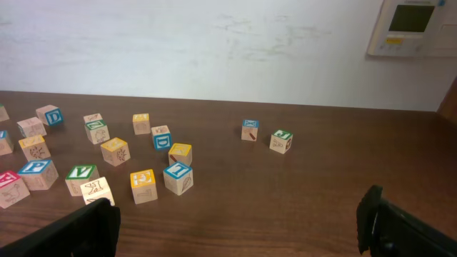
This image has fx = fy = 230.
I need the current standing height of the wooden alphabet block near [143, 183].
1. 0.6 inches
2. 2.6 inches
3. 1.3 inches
3
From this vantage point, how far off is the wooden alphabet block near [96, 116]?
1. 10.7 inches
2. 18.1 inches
2
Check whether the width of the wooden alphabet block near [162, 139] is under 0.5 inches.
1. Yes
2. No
2
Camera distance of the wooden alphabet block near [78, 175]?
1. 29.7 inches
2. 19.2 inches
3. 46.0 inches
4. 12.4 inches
4
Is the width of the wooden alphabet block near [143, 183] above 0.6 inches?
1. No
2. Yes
2
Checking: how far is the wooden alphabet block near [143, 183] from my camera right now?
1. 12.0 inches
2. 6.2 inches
1
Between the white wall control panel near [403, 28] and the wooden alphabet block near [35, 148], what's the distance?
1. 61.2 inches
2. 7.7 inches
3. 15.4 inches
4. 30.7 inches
4
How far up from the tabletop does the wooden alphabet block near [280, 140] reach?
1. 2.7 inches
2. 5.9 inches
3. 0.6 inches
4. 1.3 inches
4
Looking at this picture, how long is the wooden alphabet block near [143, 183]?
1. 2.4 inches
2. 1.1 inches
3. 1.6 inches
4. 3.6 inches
3
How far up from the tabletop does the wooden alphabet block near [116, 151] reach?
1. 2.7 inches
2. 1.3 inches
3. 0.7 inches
2
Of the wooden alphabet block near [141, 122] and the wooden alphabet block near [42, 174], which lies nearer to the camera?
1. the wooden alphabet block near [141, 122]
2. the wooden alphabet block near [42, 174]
2
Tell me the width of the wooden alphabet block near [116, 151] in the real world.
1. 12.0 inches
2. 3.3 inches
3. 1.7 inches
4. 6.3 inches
3
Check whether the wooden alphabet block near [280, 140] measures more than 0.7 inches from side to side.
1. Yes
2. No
1
